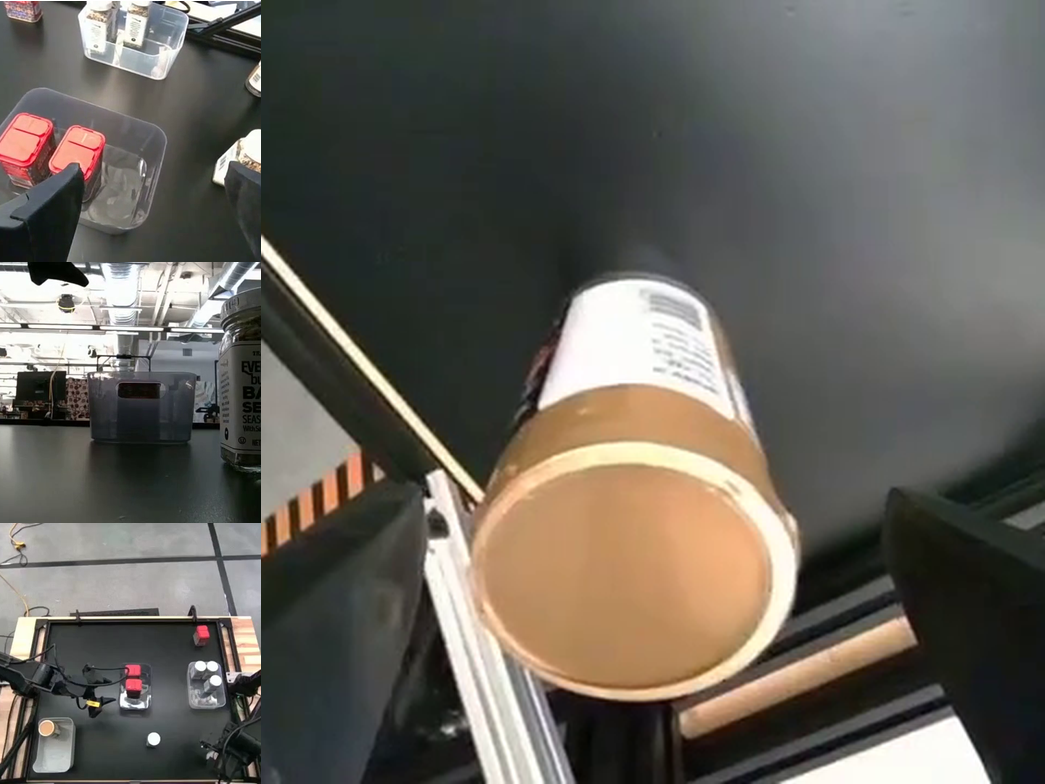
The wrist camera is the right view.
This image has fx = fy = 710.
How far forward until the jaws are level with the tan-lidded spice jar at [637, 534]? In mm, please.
10 millimetres.
